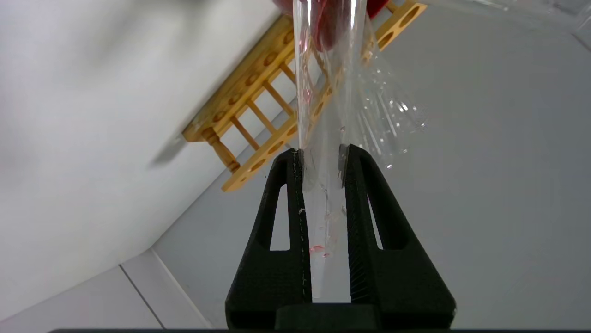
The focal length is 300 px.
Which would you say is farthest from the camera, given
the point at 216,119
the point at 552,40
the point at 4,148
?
the point at 552,40

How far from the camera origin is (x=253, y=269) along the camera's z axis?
10.9 centimetres

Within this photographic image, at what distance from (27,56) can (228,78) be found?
175 mm

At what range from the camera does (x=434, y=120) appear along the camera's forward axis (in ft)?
1.49

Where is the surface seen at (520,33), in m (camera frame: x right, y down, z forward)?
(0.305, -0.186, 0.407)

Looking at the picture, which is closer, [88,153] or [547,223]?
[88,153]

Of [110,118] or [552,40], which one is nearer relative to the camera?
[110,118]

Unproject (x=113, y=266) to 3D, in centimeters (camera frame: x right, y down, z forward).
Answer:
(-36.3, 18.9, 58.7)

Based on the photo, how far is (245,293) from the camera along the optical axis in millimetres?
100

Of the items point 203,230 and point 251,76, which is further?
point 203,230

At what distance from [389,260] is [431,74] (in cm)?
41.9

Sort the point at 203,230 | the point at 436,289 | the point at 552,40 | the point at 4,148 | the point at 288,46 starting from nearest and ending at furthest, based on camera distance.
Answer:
the point at 436,289 → the point at 4,148 → the point at 288,46 → the point at 552,40 → the point at 203,230

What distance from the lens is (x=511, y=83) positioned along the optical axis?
0.42 meters

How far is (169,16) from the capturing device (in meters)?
0.20

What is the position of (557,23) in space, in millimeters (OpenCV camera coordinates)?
(341, -193, 393)

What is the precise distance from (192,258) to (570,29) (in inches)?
28.79

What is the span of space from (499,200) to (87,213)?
0.55m

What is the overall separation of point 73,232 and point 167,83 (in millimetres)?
241

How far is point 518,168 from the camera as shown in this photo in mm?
425

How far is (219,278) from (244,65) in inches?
18.48

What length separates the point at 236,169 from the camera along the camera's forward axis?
13.30 inches

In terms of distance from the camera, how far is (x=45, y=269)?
15.20 inches

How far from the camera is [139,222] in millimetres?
493
